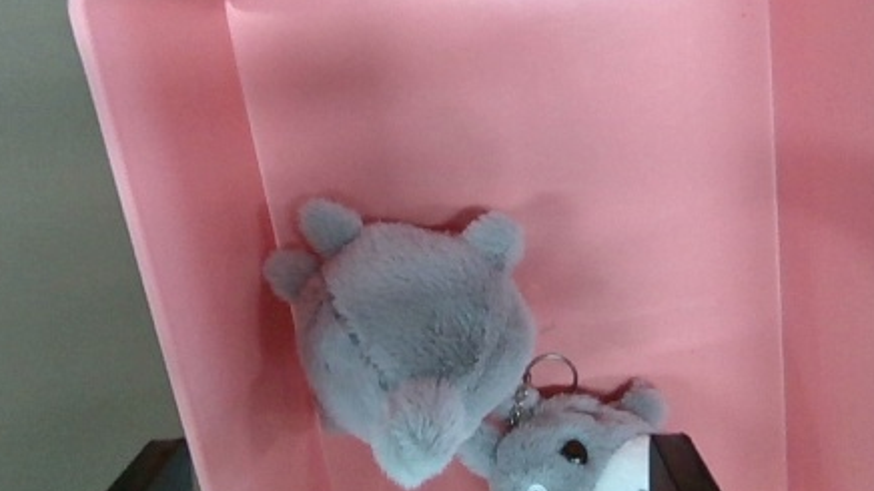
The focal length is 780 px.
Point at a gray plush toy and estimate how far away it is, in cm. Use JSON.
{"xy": [415, 325], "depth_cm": 27.8}
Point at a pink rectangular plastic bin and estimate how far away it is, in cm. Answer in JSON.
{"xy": [664, 69], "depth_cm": 31.6}
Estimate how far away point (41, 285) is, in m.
0.35
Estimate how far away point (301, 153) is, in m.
0.33
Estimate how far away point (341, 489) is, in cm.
37.8
